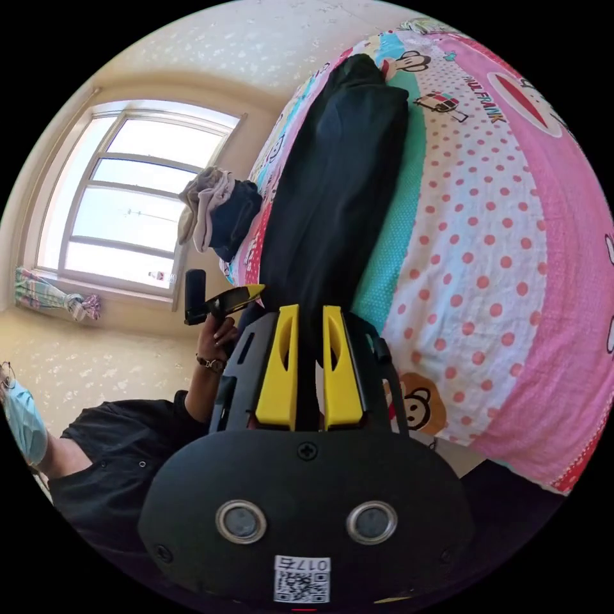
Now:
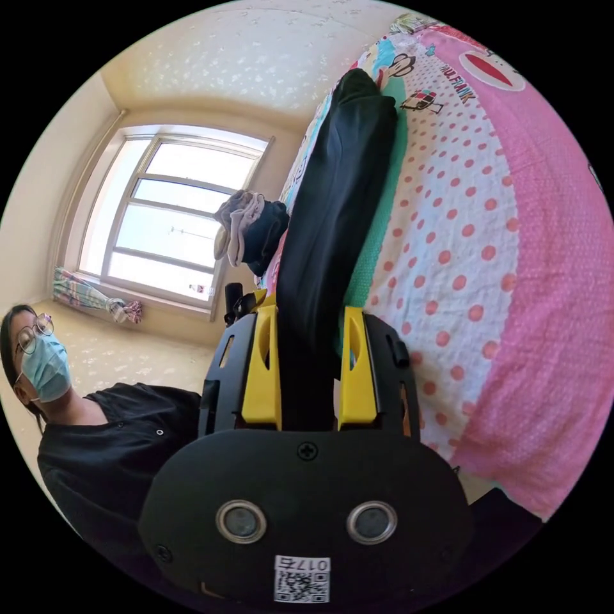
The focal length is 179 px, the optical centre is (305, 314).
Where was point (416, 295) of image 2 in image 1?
[453, 314]
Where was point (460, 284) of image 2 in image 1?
[497, 312]
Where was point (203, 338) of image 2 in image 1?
[166, 329]
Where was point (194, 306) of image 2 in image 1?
[154, 295]
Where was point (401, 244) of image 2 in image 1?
[429, 253]
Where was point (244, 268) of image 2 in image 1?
[211, 253]
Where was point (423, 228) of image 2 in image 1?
[457, 244]
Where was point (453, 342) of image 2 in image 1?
[487, 361]
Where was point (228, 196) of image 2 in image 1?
[193, 174]
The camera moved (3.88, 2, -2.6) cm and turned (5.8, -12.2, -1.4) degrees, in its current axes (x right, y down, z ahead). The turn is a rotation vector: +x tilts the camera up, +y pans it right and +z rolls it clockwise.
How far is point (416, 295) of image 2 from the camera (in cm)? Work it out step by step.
Match in image 1: (453, 314)
Lens distortion: too large to triangulate
Estimated depth ≈ 8.9 cm
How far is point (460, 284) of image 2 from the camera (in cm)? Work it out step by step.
Match in image 1: (497, 312)
Lens distortion: too large to triangulate
Estimated depth ≈ 6.5 cm
